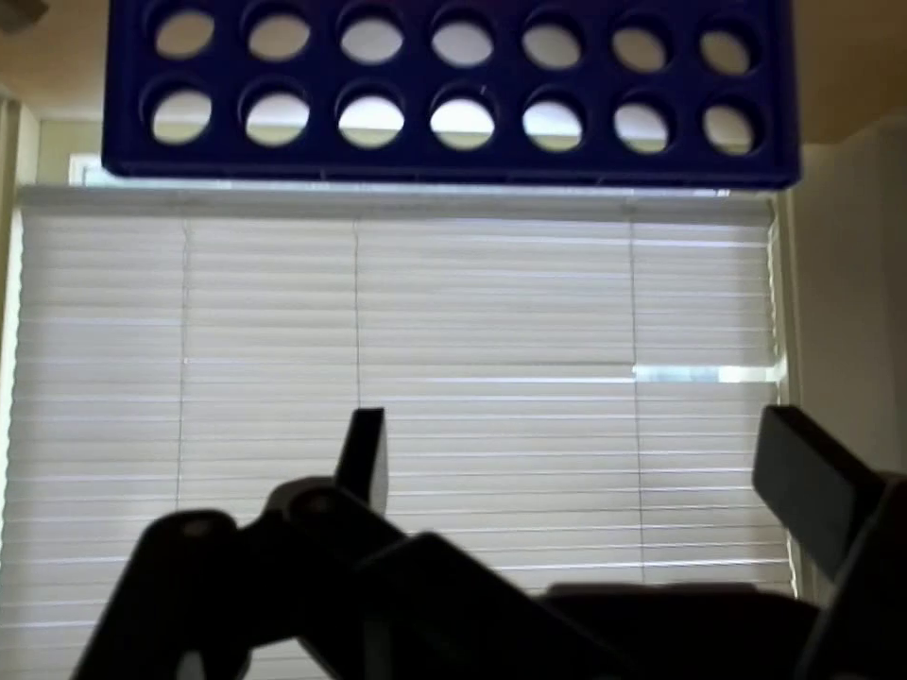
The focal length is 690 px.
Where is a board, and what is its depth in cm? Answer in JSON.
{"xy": [451, 164], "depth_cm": 25.3}
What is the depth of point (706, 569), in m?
0.800
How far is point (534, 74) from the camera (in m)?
0.260
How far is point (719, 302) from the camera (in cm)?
84.2
